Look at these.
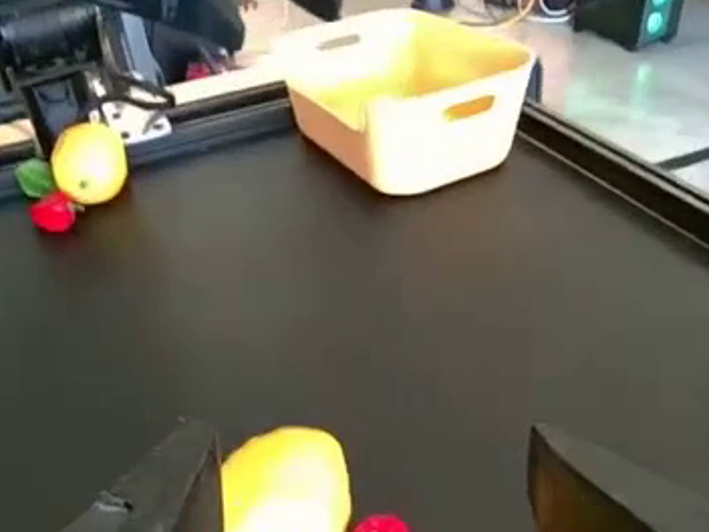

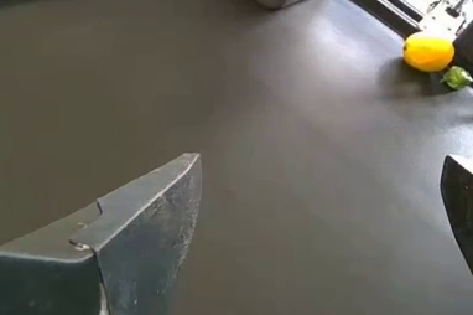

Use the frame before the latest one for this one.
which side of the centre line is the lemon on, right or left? left
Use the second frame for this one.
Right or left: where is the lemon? right
